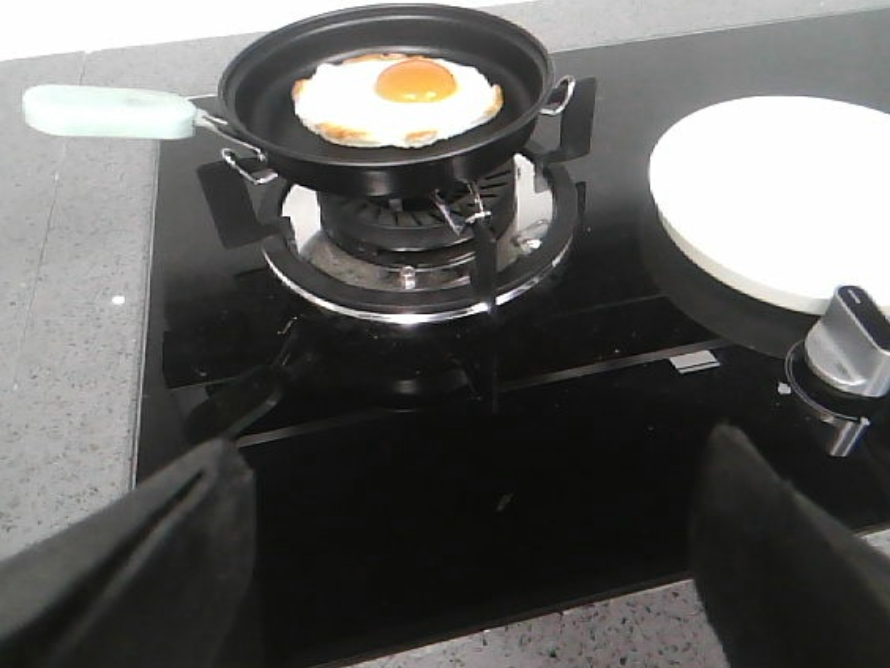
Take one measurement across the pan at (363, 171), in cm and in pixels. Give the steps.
Actual span: about 25.7 cm
Edges: (24, 101), (567, 101)
Apparent span = 567 - 24 = 543 px
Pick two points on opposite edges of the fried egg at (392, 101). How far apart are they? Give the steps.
Actual span: about 10.7 cm
Edges: (294, 101), (502, 101)
Apparent span = 502 - 294 = 208 px
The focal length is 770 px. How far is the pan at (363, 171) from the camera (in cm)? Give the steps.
Distance = focal length * actual span / apparent span = 770 * 25.7 / 543 = 36.4 cm
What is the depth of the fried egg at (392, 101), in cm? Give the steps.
Distance = focal length * actual span / apparent span = 770 * 10.7 / 208 = 39.6 cm
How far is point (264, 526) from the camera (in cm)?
30.8
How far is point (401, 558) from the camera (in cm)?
29.8
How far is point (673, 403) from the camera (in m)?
0.347
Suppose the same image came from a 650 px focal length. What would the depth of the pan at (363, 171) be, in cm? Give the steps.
Distance = focal length * actual span / apparent span = 650 * 25.7 / 543 = 30.8 cm
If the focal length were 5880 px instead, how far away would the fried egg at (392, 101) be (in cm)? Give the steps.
Distance = focal length * actual span / apparent span = 5880 * 10.7 / 208 = 302.5 cm
